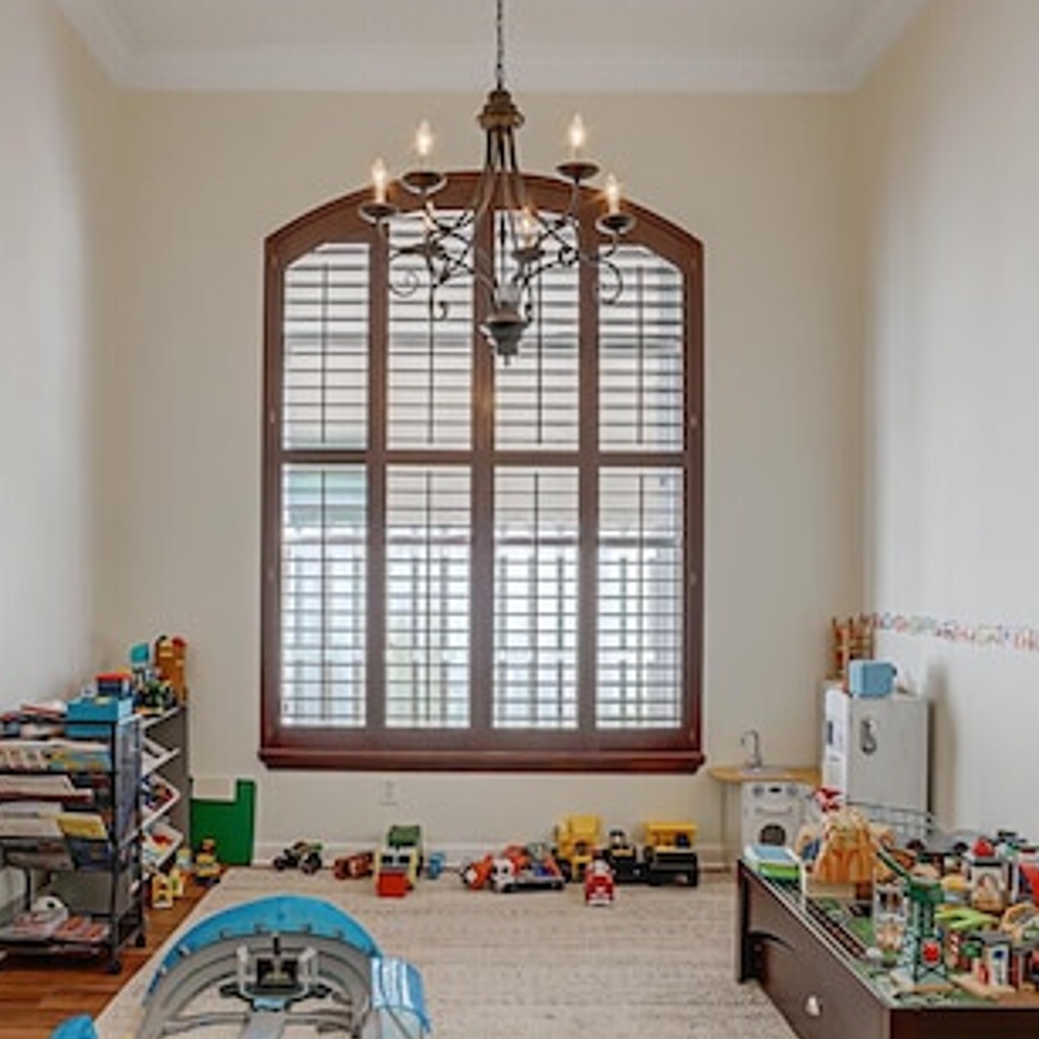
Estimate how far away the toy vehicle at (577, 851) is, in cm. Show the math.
Opposite edges: (577, 813), (577, 881)
Actual size ~ 28.3 cm
Size in the image = 881 - 813 = 68 px
Focal length ~ 1210 px
Distance = focal length * actual size / size in the image = 1210 * 28.3 / 68 = 503.6 cm
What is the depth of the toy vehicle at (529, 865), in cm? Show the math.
Opposite edges: (490, 880), (567, 877)
Actual size ~ 31.3 cm
Size in the image = sqrt((567 - 490)**2 + (880 - 877)**2) = 77 px
Distance = focal length * actual size / size in the image = 1210 * 31.3 / 77 = 491.9 cm
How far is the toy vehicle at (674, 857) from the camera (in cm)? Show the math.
Opposite edges: (671, 820), (671, 885)
Actual size ~ 26.5 cm
Size in the image = 885 - 820 = 65 px
Distance = focal length * actual size / size in the image = 1210 * 26.5 / 65 = 493.3 cm
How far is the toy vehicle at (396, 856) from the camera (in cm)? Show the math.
Opposite edges: (406, 824), (391, 898)
Actual size ~ 30.7 cm
Size in the image = sqrt((406 - 391)**2 + (898 - 824)**2) = 76 px
Distance = focal length * actual size / size in the image = 1210 * 30.7 / 76 = 488.8 cm
